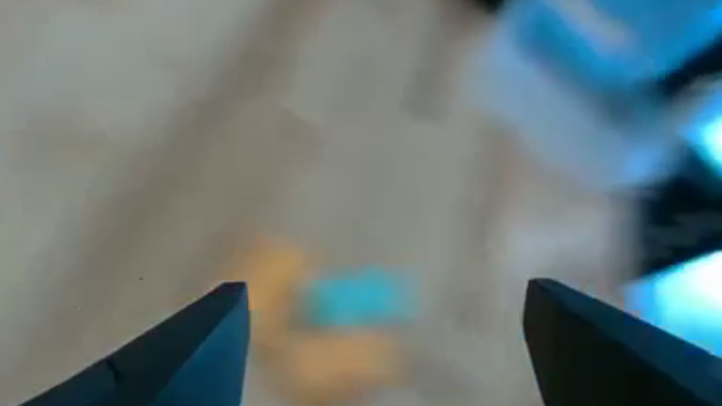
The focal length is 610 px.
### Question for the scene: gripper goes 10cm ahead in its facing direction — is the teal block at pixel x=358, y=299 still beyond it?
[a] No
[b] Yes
[b] Yes

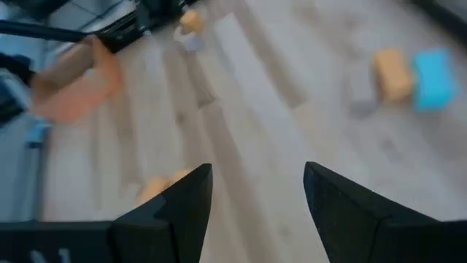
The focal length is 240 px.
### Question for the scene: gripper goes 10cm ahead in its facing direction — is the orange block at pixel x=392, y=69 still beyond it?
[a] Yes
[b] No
[a] Yes

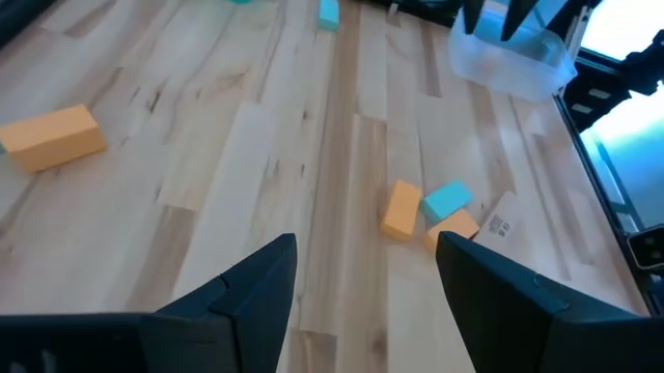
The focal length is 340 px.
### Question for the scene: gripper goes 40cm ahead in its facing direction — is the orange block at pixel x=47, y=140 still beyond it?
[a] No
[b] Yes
[a] No

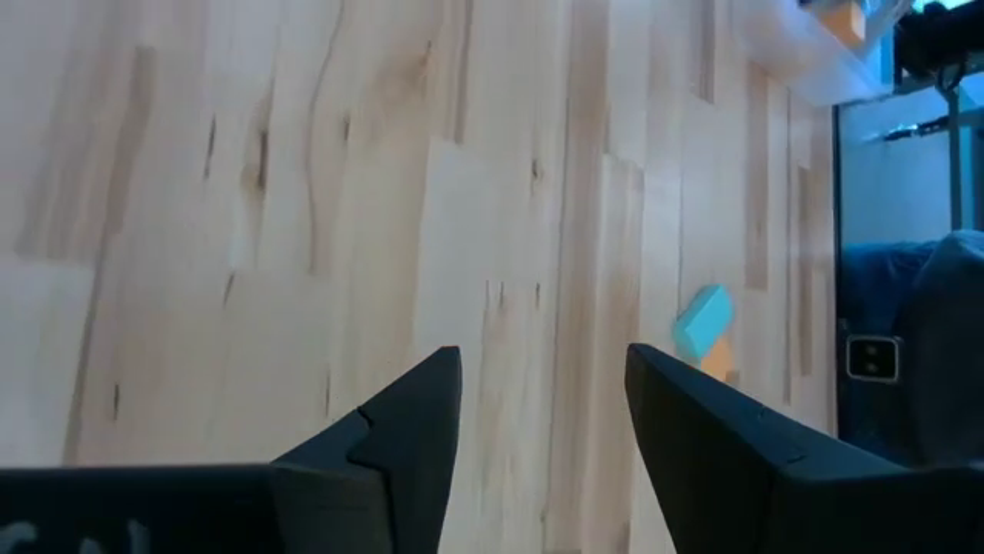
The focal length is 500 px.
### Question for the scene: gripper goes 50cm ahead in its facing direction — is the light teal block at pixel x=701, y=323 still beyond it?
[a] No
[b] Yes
[a] No

